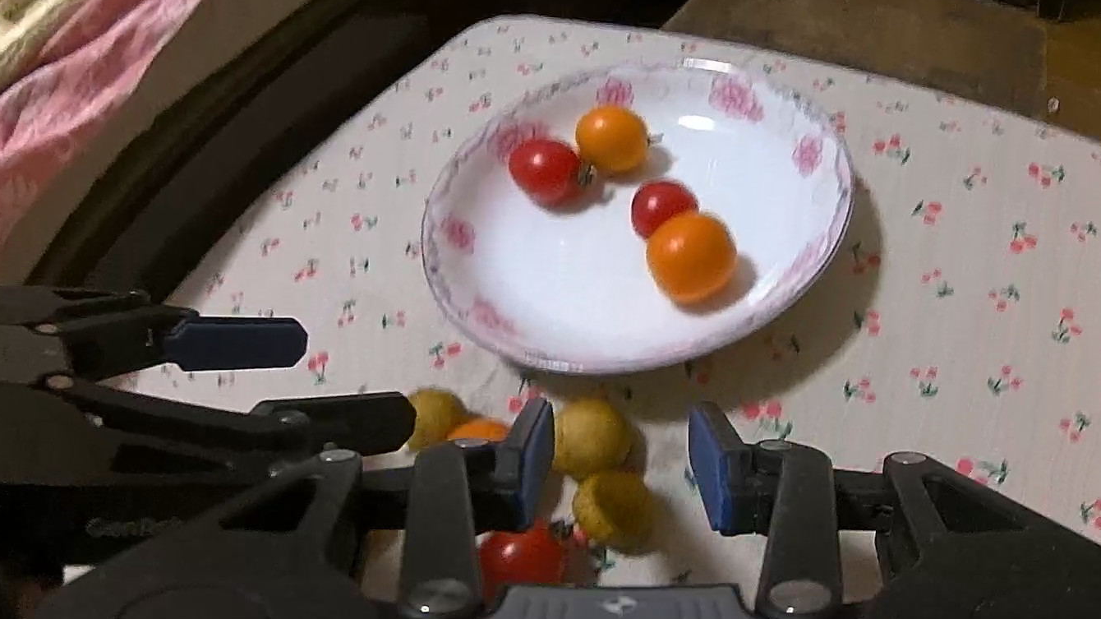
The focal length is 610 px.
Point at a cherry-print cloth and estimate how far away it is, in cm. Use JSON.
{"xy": [1034, 308], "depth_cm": 20.8}
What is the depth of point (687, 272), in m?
0.225
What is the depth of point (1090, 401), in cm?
17.7
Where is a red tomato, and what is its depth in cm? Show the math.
Location: (661, 200)
Edges: (631, 219), (685, 188)
Size in pixels = √((685 − 631)² + (219 − 188)²) = 62 px
Actual size ≈ 2.6 cm
Distance from the camera = focal length × actual size ÷ size in pixels = 610 × 2.6 ÷ 62 = 25.6 cm
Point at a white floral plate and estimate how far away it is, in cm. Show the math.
Location: (551, 289)
Edges: (424, 264), (850, 169)
Size in pixels = √((850 − 424)² + (264 − 169)²) = 436 px
Actual size ≈ 18.0 cm
Distance from the camera = focal length × actual size ÷ size in pixels = 610 × 18.0 ÷ 436 = 25.2 cm
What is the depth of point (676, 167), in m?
0.296
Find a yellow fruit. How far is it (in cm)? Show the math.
Location: (592, 438)
Edges: (591, 473), (595, 398)
Size in pixels = √((595 − 591)² + (473 − 398)²) = 75 px
Actual size ≈ 2.6 cm
Distance from the camera = focal length × actual size ÷ size in pixels = 610 × 2.6 ÷ 75 = 21.1 cm
